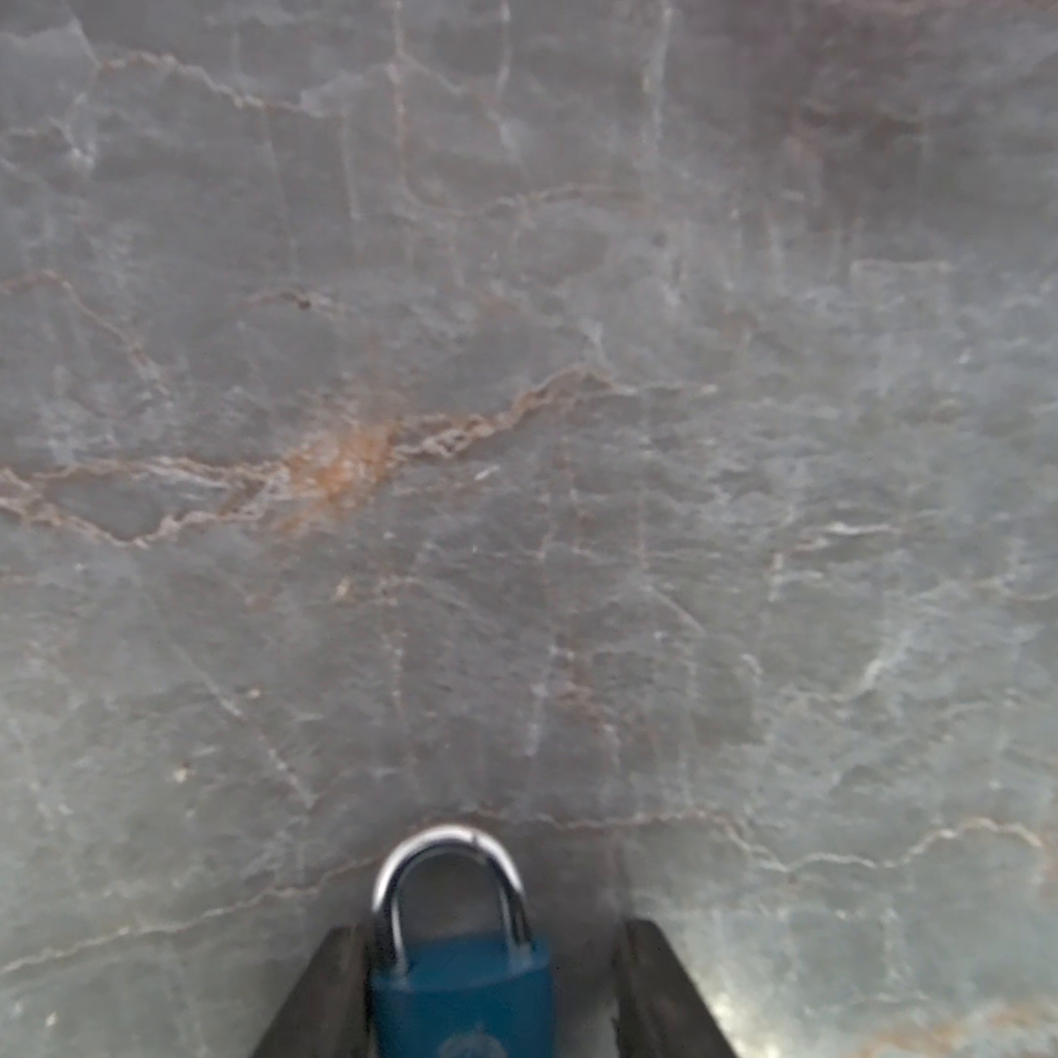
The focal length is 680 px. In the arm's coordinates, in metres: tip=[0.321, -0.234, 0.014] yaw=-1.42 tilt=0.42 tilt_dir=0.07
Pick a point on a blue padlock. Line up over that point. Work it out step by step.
Blue padlock: at (459, 995)
Going straight down, the gripper lands at: (476, 974)
Offset right in the image ≈ -0.002 m
Offset up in the image ≈ 0.001 m
Image right, in the arm's axes = (cos(yaw), sin(yaw)) = (cos(-1.42), sin(-1.42)) = (0.150, -0.989)
Image up, in the arm's axes = (-sin(yaw), cos(yaw)) = (0.989, 0.150)
Move = offset right · image right + offset up · image up = -0.002 · (0.150, -0.989) + 0.001 · (0.989, 0.150) = (0.001, 0.002) m
Goal = tip + move = (0.321, -0.234) + (0.001, 0.002) = (0.322, -0.232) m
Distance to move = √(0.001² + 0.002²) = 0.002 m
Lined up before the move (within 0.02 m)? 0.002 < 0.02, so yes
